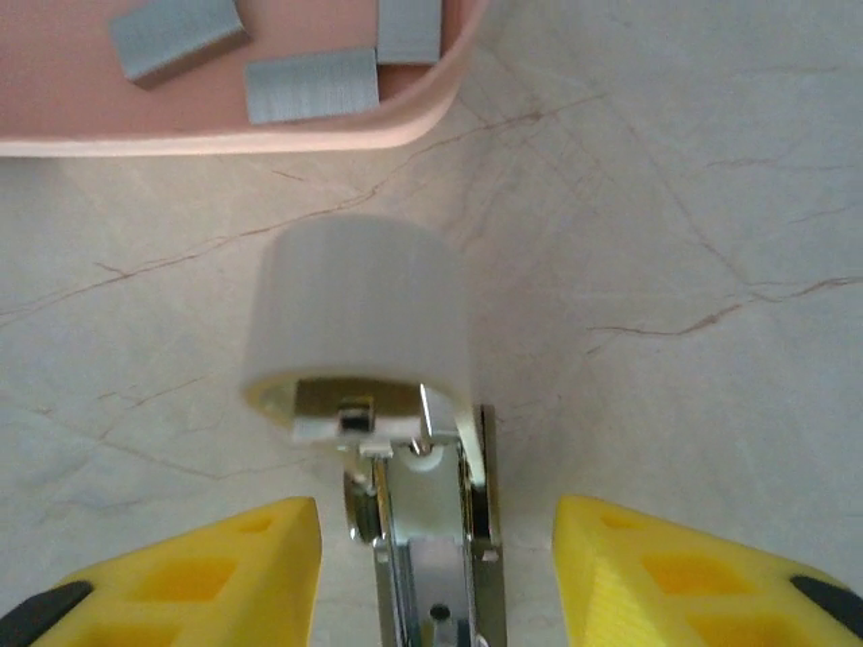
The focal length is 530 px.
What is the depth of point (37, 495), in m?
0.13
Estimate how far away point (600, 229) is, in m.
0.11
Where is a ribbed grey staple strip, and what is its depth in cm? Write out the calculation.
Position in the image: (328, 84)
Edges: (247, 93), (377, 78)
Apparent size = √((377 − 247)² + (93 − 78)²) = 131 px
Physical size ≈ 2.6 cm
Distance = focal length × physical size / apparent size = 530 × 2.6 / 131 = 10.5 cm
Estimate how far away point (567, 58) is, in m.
0.10
